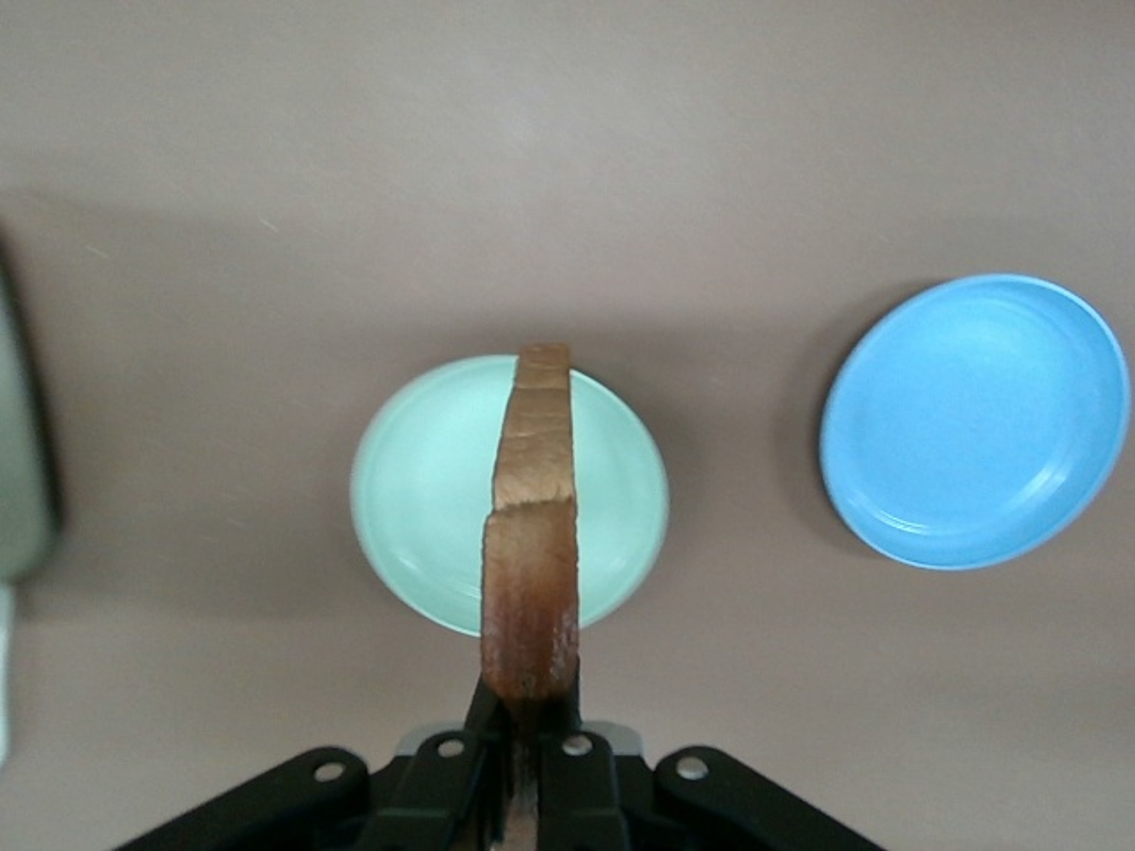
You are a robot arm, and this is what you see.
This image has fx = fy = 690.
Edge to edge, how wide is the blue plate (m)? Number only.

0.200

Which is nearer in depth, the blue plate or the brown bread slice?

brown bread slice

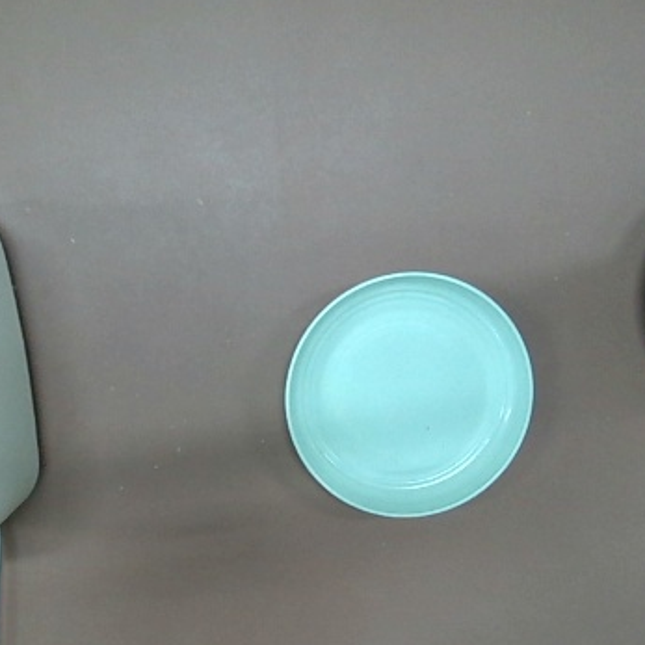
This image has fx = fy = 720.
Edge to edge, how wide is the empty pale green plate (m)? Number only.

0.200

